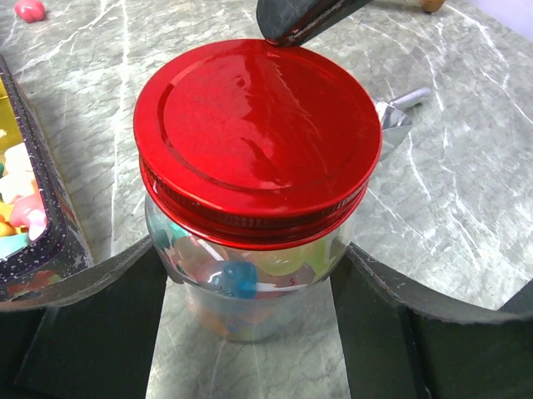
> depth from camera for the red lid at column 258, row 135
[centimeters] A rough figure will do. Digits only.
8
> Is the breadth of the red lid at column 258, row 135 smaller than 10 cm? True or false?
true
